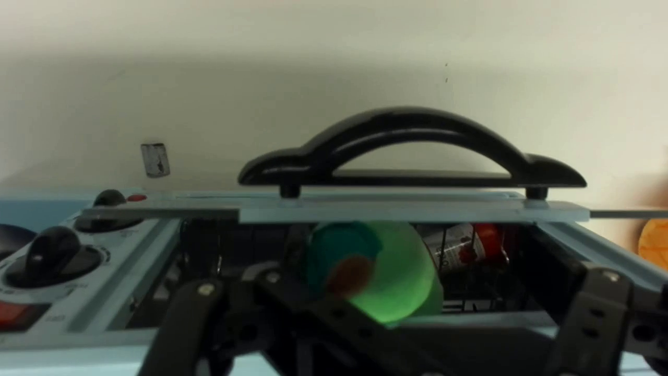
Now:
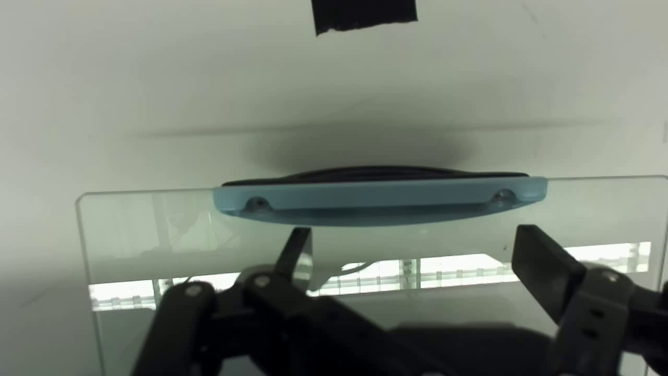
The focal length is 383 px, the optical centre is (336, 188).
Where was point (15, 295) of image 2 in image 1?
[99, 72]
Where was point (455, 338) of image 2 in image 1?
on the gripper
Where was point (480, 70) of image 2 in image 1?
out of view
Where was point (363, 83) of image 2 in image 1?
out of view
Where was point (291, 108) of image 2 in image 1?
out of view
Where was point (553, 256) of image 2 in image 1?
on the gripper
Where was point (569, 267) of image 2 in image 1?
on the gripper
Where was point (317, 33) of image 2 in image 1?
out of view
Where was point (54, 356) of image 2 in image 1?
[126, 123]
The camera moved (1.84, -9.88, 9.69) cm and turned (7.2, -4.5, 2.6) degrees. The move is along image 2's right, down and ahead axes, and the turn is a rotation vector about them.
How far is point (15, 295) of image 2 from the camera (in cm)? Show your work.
Match in image 1: (99, 72)
Lens distortion: small
With the camera's turn undone = (99, 72) rotated by (-7.2, 4.5, -2.6) degrees = (141, 136)
Parallax in y = 136 - 295 = -159 px
Pixels from centre = 136 - 188 = -52 px
Depth = (focal length × move down - pixels from centre × move ahead) / parallax = (383 × (-9.88) - (-52) × 9.69) / (-159) = (-3784.04 - (-503.88)) / (-159) = -3280.16 / (-159) = 20.6 cm
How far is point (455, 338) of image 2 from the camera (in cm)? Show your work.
Match in image 1: it moves with the camera, so can't triangulate
Depth ≈ 9.2 cm
